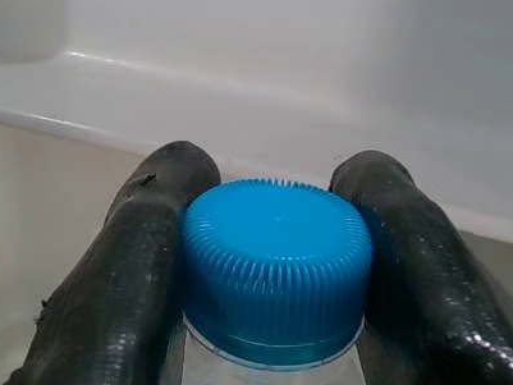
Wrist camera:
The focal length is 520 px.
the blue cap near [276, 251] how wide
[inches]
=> 1.0
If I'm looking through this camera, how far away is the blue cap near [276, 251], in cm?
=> 7.0
